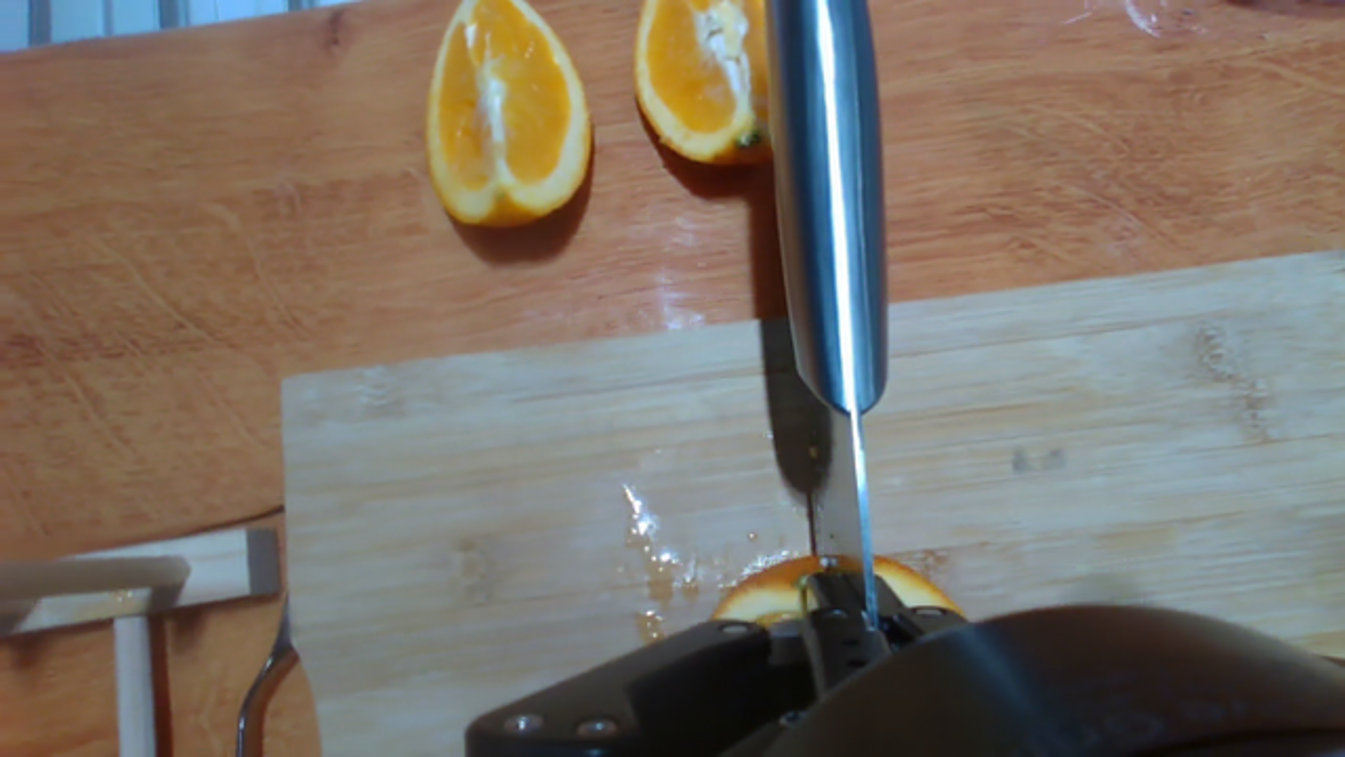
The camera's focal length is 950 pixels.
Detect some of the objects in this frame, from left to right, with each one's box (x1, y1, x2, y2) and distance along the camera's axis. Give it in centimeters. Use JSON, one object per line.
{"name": "metal fork", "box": [235, 595, 298, 757], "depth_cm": 28.4}
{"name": "wooden cutting board", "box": [284, 252, 1345, 755], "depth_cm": 27.4}
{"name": "orange wedge", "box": [427, 0, 593, 225], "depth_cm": 27.8}
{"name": "orange wedge", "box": [635, 0, 771, 164], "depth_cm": 28.7}

